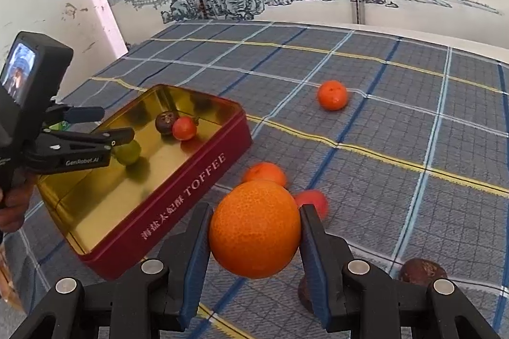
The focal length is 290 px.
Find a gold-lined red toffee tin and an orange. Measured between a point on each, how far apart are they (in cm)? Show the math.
Gold-lined red toffee tin: at (113, 212), depth: about 30.4 cm
Orange: at (253, 236), depth: about 9.9 cm
Offset across the image: about 17.1 cm
Depth offset = 30.4 - 9.9 = 20.5 cm
Distance = sqrt(offset across the image^2 + depth offset^2) = sqrt(17.1^2 + 20.5^2) = 26.7 cm
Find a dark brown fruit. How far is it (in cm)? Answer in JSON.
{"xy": [417, 270], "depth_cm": 16.9}
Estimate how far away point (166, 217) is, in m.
0.265
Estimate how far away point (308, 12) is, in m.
0.760
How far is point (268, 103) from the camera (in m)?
0.412
